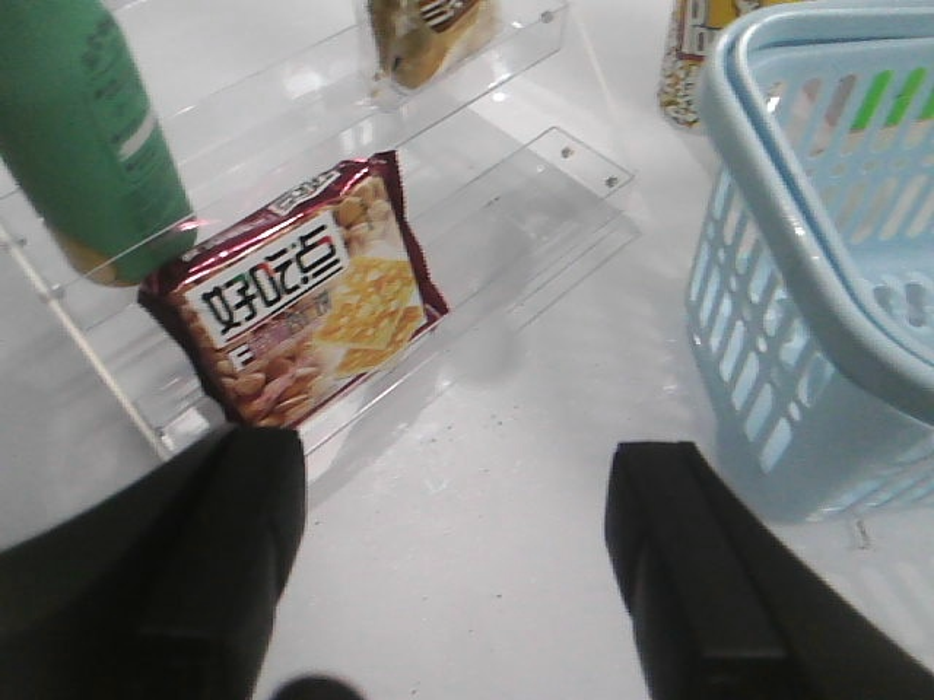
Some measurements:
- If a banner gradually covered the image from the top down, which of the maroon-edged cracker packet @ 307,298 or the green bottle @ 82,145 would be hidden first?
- the green bottle
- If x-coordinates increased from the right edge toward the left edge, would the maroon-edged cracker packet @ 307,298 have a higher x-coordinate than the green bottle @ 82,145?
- no
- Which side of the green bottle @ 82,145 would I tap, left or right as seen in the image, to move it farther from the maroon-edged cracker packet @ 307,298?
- right
